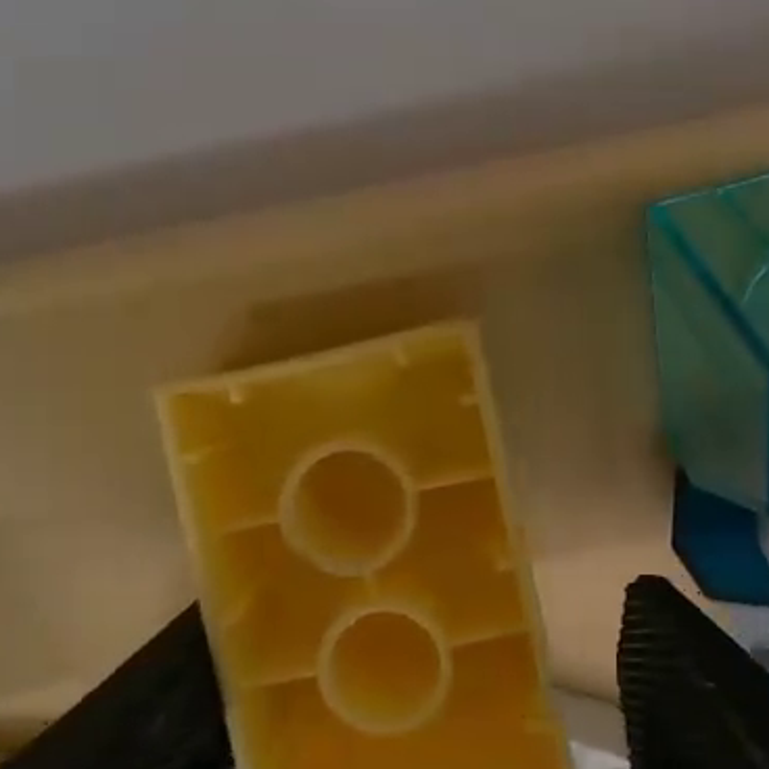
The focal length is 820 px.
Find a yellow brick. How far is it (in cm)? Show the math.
Pixel: (356, 607)
Edge pixels: (210, 627), (522, 557)
Size in pixels = sqrt((522 - 210)^2 + (627 - 557)^2) = 320 px
Real size ≈ 3.1 cm
Depth = focal length * real size / size in pixels = 820 * 3.1 / 320 = 7.9 cm
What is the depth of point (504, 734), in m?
0.08
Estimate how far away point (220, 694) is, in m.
0.08
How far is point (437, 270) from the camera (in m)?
0.09
